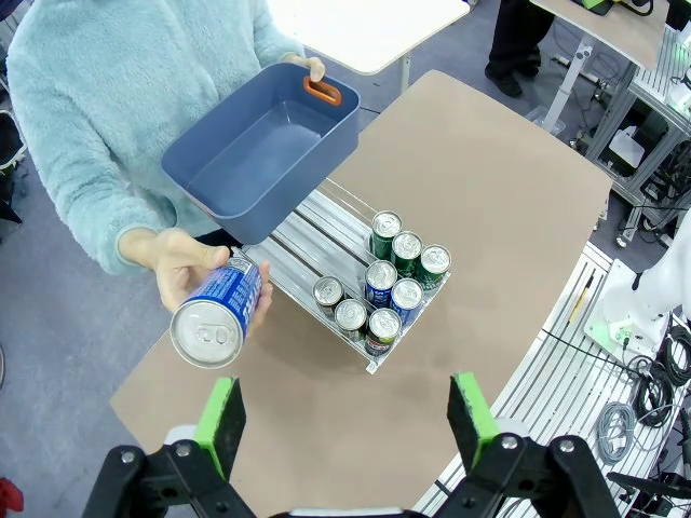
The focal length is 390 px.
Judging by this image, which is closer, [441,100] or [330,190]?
[330,190]

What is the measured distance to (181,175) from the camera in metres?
0.57

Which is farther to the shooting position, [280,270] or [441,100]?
[441,100]

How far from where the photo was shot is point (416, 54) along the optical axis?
7.638ft

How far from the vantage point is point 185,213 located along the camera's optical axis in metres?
0.75

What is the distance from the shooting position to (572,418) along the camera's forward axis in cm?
75.8

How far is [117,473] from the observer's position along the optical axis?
78 millimetres

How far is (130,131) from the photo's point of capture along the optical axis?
1.723ft

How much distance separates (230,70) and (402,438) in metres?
0.73

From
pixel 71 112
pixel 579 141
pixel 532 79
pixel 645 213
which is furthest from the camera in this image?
pixel 532 79

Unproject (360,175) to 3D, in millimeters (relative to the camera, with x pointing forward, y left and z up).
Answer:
(867, -29, 196)

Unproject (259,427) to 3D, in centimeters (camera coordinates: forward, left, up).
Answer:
(67.1, 16.5, -31.2)

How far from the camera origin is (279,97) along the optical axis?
65.0 centimetres

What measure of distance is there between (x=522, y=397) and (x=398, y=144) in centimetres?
66.1

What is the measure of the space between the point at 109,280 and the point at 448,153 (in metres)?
1.76

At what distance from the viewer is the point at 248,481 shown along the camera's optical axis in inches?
24.85

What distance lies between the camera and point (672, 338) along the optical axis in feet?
2.55

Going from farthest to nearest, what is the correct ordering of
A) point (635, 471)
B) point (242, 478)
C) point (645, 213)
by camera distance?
point (645, 213)
point (635, 471)
point (242, 478)

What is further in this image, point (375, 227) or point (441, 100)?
point (441, 100)

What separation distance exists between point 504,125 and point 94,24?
0.93 metres

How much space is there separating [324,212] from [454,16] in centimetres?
90.7

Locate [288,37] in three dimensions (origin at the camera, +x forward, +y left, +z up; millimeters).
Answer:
(678, 116, 446)

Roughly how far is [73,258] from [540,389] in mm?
2269
